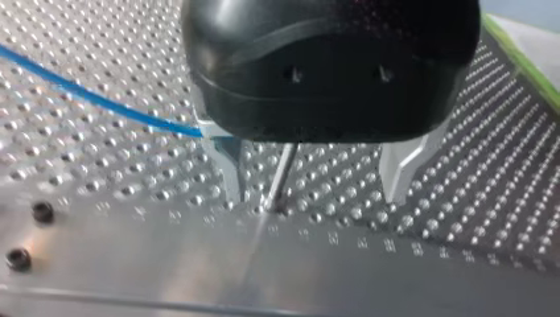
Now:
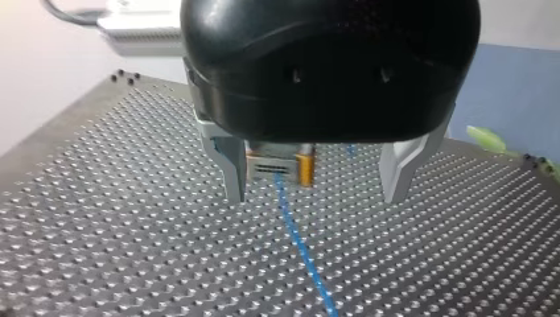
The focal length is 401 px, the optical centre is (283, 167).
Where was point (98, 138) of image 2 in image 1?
out of view
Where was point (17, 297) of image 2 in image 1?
out of view
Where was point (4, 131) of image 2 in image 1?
out of view
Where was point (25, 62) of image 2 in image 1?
out of view
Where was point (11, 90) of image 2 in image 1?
out of view
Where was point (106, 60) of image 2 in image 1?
out of view
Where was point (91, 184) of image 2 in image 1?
out of view
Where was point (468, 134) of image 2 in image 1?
out of view
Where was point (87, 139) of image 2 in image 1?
out of view
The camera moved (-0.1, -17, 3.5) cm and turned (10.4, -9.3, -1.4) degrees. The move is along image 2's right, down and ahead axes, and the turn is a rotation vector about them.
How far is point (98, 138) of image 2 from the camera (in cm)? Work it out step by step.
Same point in image 1: out of view, so can't triangulate
Estimated depth ~ 55.2 cm
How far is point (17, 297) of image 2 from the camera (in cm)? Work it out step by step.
Same point in image 1: out of view, so can't triangulate
Estimated depth ~ 33.5 cm
